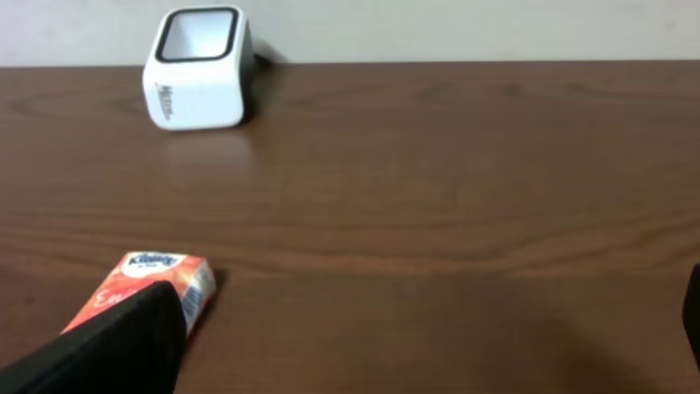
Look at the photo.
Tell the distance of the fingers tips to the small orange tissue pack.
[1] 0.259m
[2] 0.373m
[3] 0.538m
[1]
